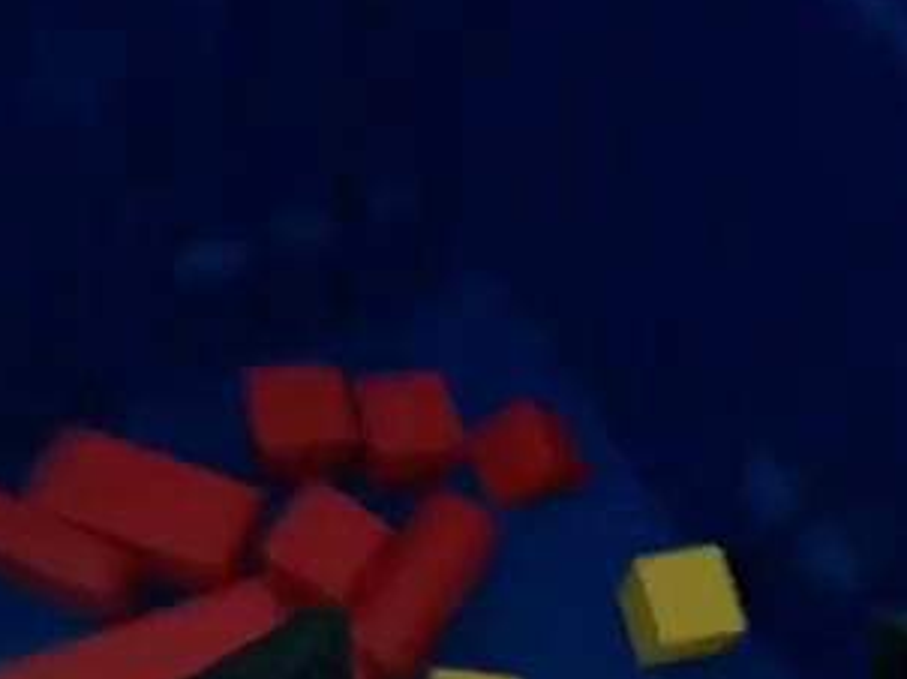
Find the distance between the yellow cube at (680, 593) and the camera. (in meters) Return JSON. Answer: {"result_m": 0.319}
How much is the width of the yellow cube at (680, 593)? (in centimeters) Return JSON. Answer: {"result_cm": 3.7}
